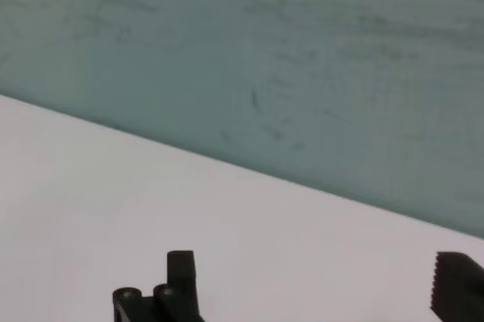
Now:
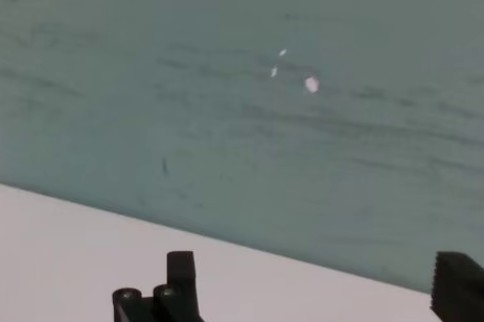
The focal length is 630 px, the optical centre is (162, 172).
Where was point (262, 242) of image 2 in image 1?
[378, 197]
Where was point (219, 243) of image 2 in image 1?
[320, 196]
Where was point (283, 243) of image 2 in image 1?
[407, 200]
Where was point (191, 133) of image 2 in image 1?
[289, 56]
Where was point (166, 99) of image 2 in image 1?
[258, 12]
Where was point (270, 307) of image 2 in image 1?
[383, 290]
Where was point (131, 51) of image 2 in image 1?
out of view
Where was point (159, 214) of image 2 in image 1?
[247, 158]
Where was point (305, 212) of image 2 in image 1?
[440, 162]
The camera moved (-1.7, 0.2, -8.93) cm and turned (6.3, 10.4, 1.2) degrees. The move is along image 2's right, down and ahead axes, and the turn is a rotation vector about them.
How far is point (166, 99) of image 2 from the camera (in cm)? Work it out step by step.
Match in image 1: (258, 12)
Lens distortion: small
With the camera's turn undone = (258, 12) rotated by (-6.3, -10.4, -1.2) degrees = (139, 85)
Shift in x = 139 − 166 = -27 px
Pixels from centre = 139 − 162 = -23 px
Depth = (focal length × move right − pixels from centre × move ahead) / shift = (630 × (-1.7) − (-23) × (-8.93)) / (-27) = (-1071 − 205.39) / (-27) = -1276.39 / (-27) = 47.3 cm
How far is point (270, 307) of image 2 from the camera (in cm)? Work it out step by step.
Match in image 1: (383, 290)
Lens distortion: small
With the camera's turn undone = (383, 290) rotated by (-6.3, -10.4, -1.2) degrees = (268, 353)
Shift in y = 353 − 307 = 46 px
Pixels from centre = 353 − 172 = 181 px
Depth = (focal length × move down − pixels from centre × move ahead) / shift = (630 × 0.2 − 181 × (-8.93)) / 46 = (126 − (-1616.33)) / 46 = 1742.33 / 46 = 37.9 cm
